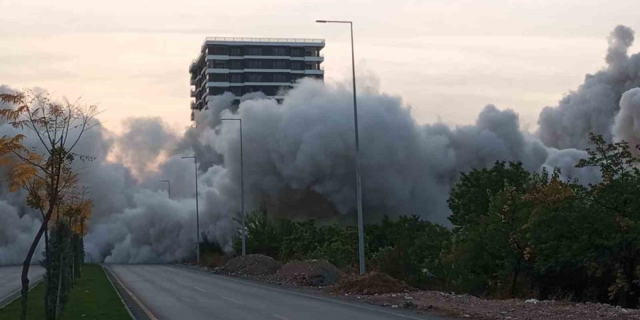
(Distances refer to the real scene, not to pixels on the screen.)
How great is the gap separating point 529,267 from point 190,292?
14.5 meters

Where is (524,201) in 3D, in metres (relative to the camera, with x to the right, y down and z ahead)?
(8.29, 1.70, 37.25)

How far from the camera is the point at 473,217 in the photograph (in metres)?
55.5

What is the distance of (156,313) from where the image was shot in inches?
1081

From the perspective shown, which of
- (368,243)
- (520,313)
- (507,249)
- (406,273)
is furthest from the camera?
(368,243)

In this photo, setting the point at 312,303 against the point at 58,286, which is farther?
the point at 312,303

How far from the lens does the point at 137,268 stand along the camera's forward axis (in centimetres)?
7975

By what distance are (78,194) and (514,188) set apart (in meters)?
22.7

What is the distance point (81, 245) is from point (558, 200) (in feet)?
148

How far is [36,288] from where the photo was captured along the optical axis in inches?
1836

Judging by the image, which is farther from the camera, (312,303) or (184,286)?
(184,286)

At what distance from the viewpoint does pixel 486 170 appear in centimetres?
6322

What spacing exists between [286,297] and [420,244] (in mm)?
17019

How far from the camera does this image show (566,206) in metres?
32.5

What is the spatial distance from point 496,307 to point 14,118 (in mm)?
13780

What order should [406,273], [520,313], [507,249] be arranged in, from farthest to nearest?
[406,273] → [507,249] → [520,313]

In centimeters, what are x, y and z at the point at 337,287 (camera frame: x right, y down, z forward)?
(71, 509, 3653)

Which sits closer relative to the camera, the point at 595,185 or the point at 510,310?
the point at 510,310

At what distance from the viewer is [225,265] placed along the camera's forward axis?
63.5m

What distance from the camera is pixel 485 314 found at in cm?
2342

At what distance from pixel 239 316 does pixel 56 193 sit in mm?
6041

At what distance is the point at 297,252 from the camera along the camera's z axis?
69.0 metres

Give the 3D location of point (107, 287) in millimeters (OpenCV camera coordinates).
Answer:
(-10311, 6186, 44438)
